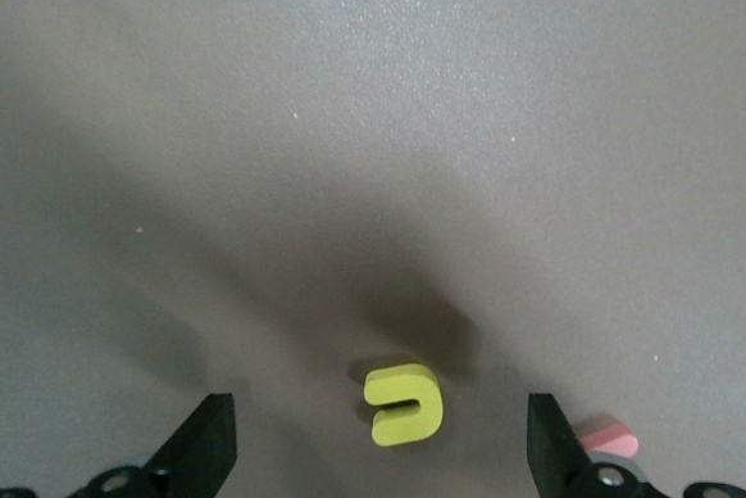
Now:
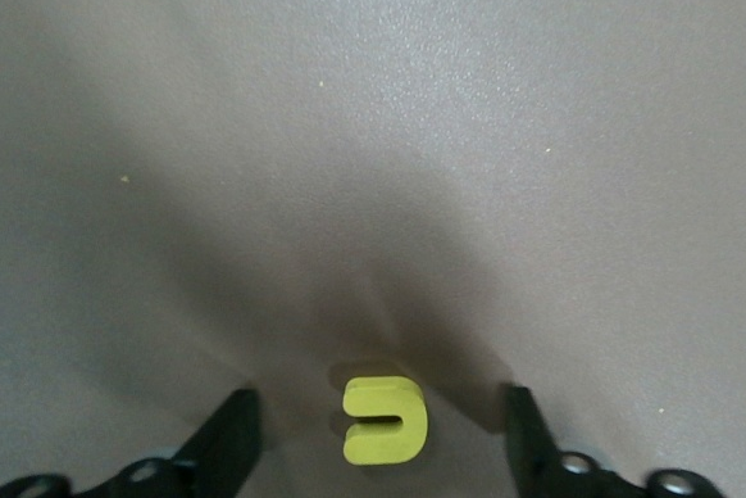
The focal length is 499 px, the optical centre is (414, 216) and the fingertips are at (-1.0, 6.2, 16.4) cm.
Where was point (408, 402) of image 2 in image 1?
[422, 386]
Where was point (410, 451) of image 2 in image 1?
[430, 428]
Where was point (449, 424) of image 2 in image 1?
[465, 399]
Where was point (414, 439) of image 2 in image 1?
[432, 417]
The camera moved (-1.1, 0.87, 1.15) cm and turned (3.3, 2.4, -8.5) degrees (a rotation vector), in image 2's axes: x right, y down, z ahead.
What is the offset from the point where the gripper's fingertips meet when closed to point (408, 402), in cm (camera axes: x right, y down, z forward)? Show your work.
Match in image 1: (422, 386)
Lens distortion: small
Without the rotation = (422, 386) rotated by (-3.3, -2.4, 8.5) degrees = (373, 417)
Parallax in x = 373 - 408 = -35 px
Pixels from centre = 373 - 414 = -41 px
Depth = (focal length * move right - pixels from centre * move ahead) / parallax = (499 * (-1.1) - (-41) * 1.15) / (-35) = (-548.9 - (-47.15)) / (-35) = -501.75 / (-35) = 14.3 cm
Right of the camera = (x - centre x) * depth / focal length = (408 - 414) * 14.3 / 499 = -0.2 cm
Down from the camera = (y - centre y) * depth / focal length = (402 - 216) * 14.3 / 499 = 5.3 cm
Offset = (right, down, depth) - fingertips = (-0.2, 5.3, 14.3) - (-1.0, 6.2, 16.4) = (0.8, -0.9, -2.1) cm
Between the fingers? maybe
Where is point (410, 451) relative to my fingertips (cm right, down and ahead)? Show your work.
Match in image 1: (430, 428)
Lens distortion: small
Without the rotation = (430, 428) rotated by (-3.3, -2.4, 8.5) degrees = (375, 461)
Parallax in x = 375 - 410 = -35 px
Pixels from centre = 375 - 414 = -39 px
Depth = (focal length * move right - pixels from centre * move ahead) / parallax = (499 * (-1.1) - (-39) * 1.15) / (-35) = (-548.9 - (-44.85)) / (-35) = -504.05 / (-35) = 14.4 cm
Right of the camera = (x - centre x) * depth / focal length = (410 - 414) * 14.4 / 499 = -0.1 cm
Down from the camera = (y - centre y) * depth / focal length = (451 - 216) * 14.4 / 499 = 6.8 cm
Offset = (right, down, depth) - fingertips = (-0.1, 6.8, 14.4) - (-1.0, 6.2, 16.4) = (0.9, 0.6, -2.0) cm
Between the fingers? yes
